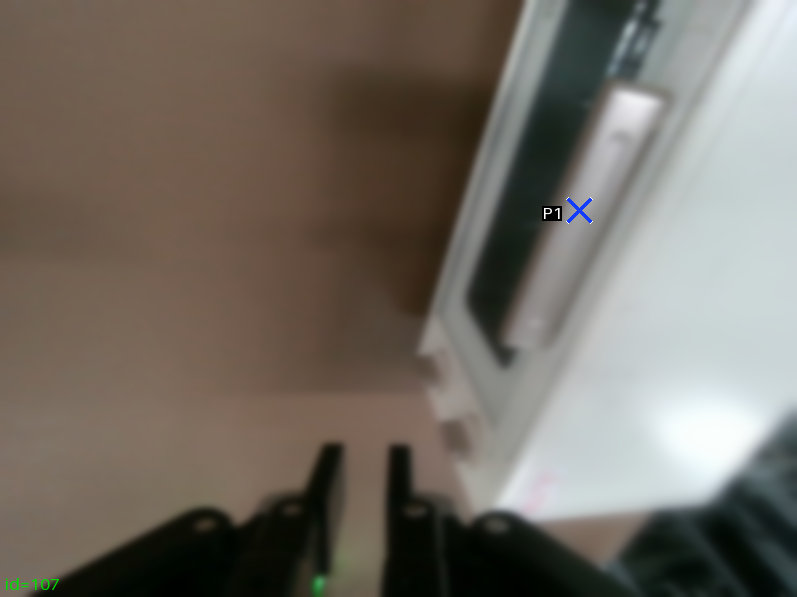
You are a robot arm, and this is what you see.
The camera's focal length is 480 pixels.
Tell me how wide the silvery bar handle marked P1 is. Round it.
3 cm.
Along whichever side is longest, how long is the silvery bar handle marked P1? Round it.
13 cm.
